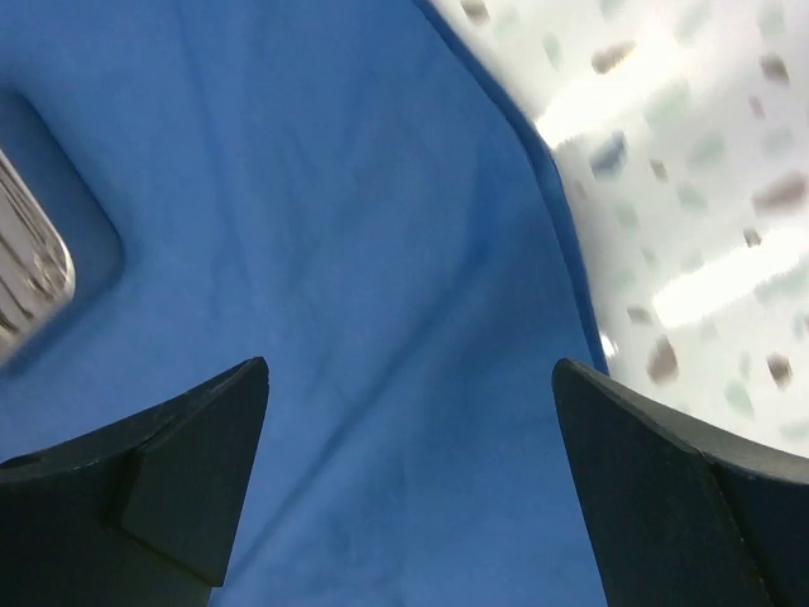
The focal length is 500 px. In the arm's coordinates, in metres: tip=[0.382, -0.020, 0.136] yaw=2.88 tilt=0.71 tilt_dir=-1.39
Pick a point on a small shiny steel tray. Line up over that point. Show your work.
Small shiny steel tray: at (38, 275)
Spot straight below the gripper: (492, 294)
Error right in the image ≈ -0.283 m
Error up in the image ≈ 0.001 m
Image right, in the arm's axes = (cos(yaw), sin(yaw)) = (cos(2.88), sin(2.88)) = (-0.966, 0.259)
Image up, in the arm's axes = (-sin(yaw), cos(yaw)) = (-0.259, -0.966)
Move = error right × image right + error up × image up = -0.283 × (-0.966, 0.259) + 0.001 × (-0.259, -0.966) = (0.273, -0.074) m
Target = tip + move = (0.382, -0.020) + (0.273, -0.074) = (0.655, -0.094) m
Distance to move = √(0.273² + (-0.074)²) = 0.283 m
Already lined up (within 0.02 m)? 0.283 ≥ 0.02, so no
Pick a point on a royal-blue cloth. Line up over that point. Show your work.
Royal-blue cloth: at (333, 208)
Spot straight below the gripper: (492, 294)
Error right in the image ≈ -0.089 m
Error up in the image ≈ 0.042 m
Image right, in the arm's axes = (cos(yaw), sin(yaw)) = (cos(2.88), sin(2.88)) = (-0.966, 0.259)
Image up, in the arm's axes = (-sin(yaw), cos(yaw)) = (-0.259, -0.966)
Move = error right × image right + error up × image up = -0.089 × (-0.966, 0.259) + 0.042 × (-0.259, -0.966) = (0.075, -0.064) m
Target = tip + move = (0.382, -0.020) + (0.075, -0.064) = (0.457, -0.084) m
Distance to move = √(0.075² + (-0.064)²) = 0.099 m
Already lined up (within 0.02 m)? 0.099 ≥ 0.02, so no
